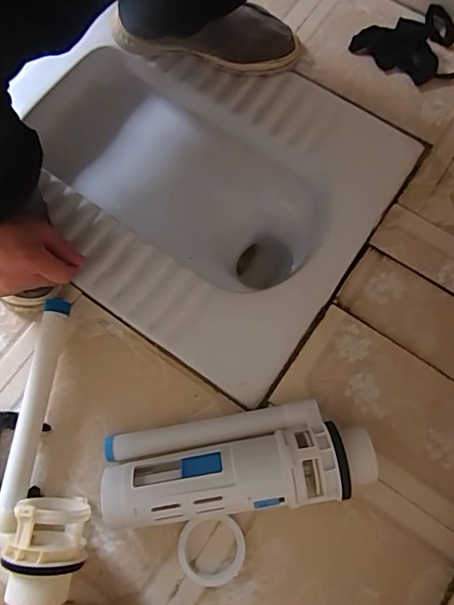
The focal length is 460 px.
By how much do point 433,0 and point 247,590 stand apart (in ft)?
2.69

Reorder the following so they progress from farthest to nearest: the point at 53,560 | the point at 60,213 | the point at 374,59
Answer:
1. the point at 374,59
2. the point at 60,213
3. the point at 53,560

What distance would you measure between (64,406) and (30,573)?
0.17 m

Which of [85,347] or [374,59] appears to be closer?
[85,347]

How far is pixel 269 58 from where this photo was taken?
2.175 feet

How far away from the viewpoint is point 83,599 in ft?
1.59

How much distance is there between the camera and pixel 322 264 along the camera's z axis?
59.5 centimetres

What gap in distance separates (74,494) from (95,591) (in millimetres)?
102

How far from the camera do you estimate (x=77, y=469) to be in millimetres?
526

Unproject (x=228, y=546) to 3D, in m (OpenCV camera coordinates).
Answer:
(0.001, 0.270, 0.506)

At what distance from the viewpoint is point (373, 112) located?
0.66 meters

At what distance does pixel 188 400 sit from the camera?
0.55 m

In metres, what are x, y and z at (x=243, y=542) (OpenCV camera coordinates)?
(0.018, 0.260, 0.496)

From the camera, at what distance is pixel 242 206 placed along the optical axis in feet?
2.54

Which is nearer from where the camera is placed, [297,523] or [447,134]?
[297,523]

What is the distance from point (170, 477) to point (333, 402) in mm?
210

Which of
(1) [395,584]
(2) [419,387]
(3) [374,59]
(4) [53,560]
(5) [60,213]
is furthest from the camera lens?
(3) [374,59]

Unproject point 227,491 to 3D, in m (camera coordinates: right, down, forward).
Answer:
(0.000, 0.189, 0.457)

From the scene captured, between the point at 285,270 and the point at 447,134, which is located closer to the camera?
the point at 447,134

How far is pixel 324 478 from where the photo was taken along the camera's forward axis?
1.493ft

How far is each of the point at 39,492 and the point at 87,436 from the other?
7.8 centimetres

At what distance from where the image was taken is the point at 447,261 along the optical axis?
0.59m

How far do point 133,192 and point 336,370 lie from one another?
45.2 centimetres
